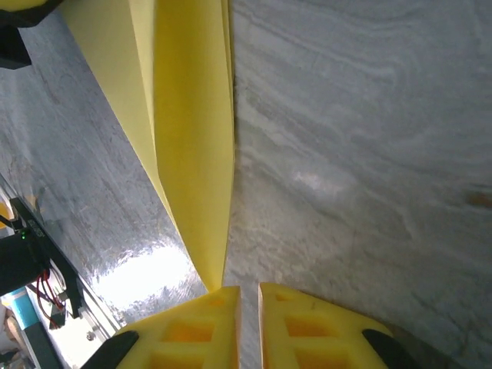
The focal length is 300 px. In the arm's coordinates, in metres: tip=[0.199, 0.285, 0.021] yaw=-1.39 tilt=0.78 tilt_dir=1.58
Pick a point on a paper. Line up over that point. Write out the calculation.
Paper: at (193, 115)
Spot straight below the gripper: (265, 287)
Offset right in the picture ≈ -0.021 m
Offset up in the picture ≈ 0.055 m
Picture right, in the arm's axes = (cos(yaw), sin(yaw)) = (cos(-1.39), sin(-1.39)) = (0.180, -0.984)
Picture up, in the arm's axes = (-sin(yaw), cos(yaw)) = (0.984, 0.180)
Move = offset right * picture right + offset up * picture up = -0.021 * (0.180, -0.984) + 0.055 * (0.984, 0.180) = (0.050, 0.031) m
Goal = tip + move = (0.199, 0.285) + (0.050, 0.031) = (0.249, 0.316) m
Distance to move = sqrt(0.050^2 + 0.031^2) = 0.059 m
Lined up before moving (within 0.02 m)? 0.059 >= 0.02, so no
